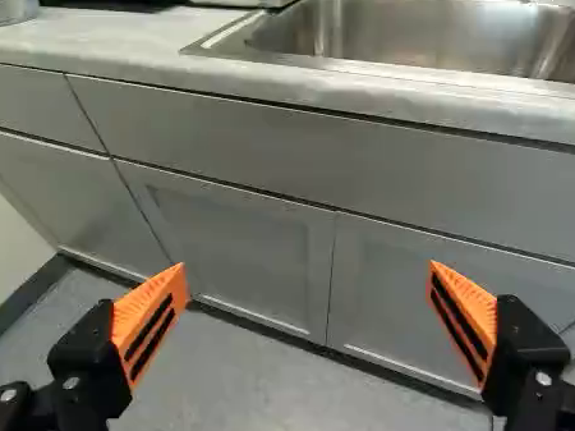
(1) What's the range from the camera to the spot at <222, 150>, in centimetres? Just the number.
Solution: 47.2
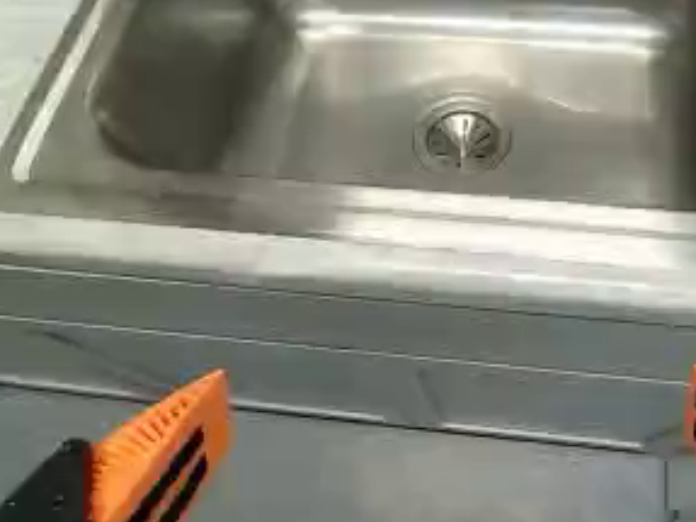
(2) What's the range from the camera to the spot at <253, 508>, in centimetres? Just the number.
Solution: 117.8
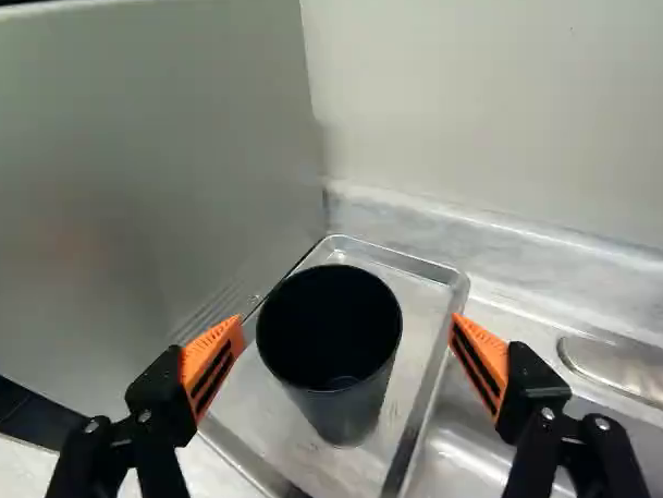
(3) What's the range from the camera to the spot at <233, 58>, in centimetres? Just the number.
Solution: 22.4
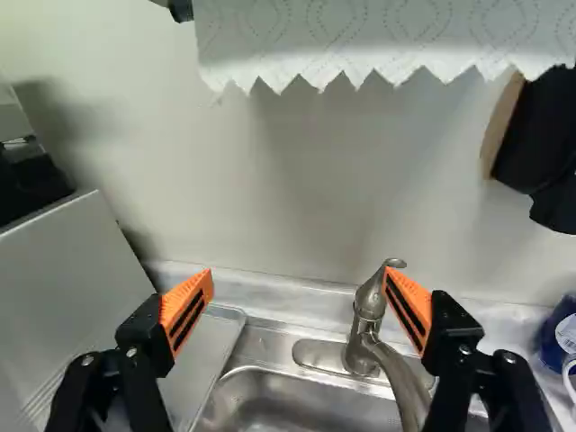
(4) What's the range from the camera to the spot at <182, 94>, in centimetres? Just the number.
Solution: 33.2
